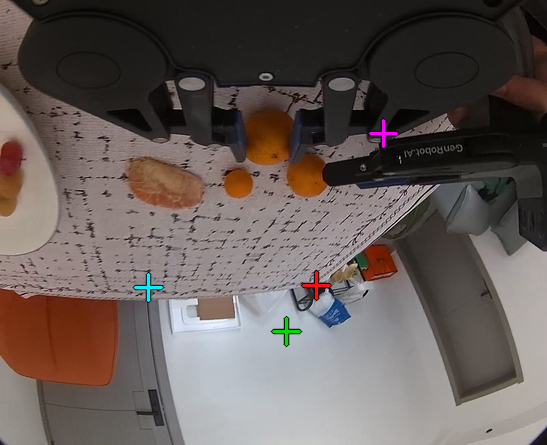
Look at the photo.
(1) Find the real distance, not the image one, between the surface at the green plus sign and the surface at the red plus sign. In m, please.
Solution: 0.436
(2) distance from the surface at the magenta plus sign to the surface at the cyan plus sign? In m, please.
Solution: 0.382
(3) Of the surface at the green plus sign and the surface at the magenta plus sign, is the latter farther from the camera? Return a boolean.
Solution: false
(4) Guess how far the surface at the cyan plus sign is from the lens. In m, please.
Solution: 0.359
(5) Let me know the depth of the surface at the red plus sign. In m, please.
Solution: 1.918
